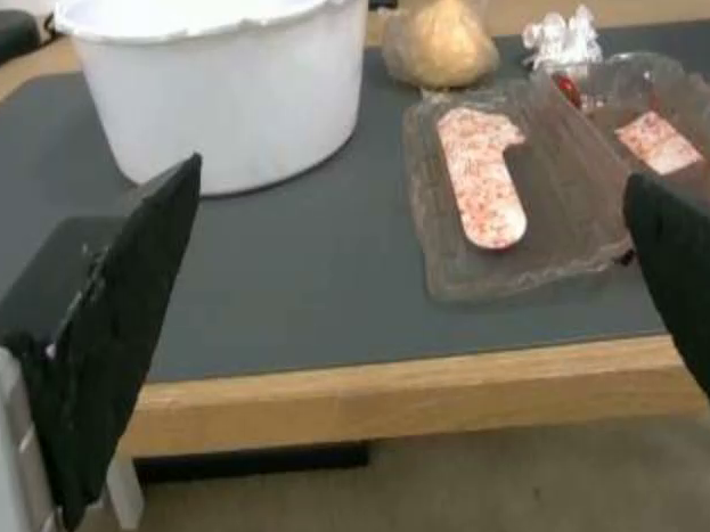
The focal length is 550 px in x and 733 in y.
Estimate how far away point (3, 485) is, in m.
0.061
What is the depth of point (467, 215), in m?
0.320
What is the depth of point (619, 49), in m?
0.539
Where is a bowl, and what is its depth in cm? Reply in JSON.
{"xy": [219, 64], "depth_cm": 31.9}
